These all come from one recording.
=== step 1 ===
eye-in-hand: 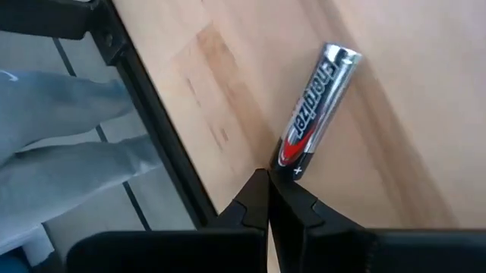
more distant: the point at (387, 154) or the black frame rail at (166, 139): The black frame rail at (166, 139).
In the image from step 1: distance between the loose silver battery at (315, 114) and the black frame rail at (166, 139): 0.08m.
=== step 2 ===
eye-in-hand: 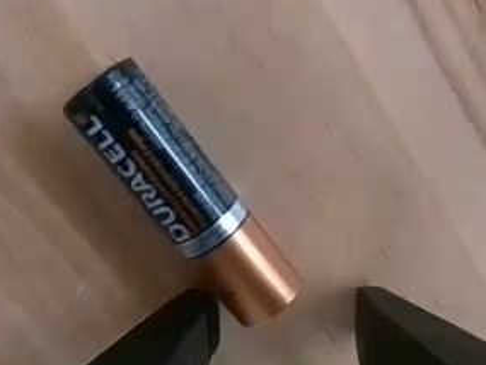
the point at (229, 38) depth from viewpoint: 0.10m.
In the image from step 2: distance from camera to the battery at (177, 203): 0.09m.
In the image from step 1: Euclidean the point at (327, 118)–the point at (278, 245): 0.05m.
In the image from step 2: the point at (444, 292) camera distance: 0.11m.
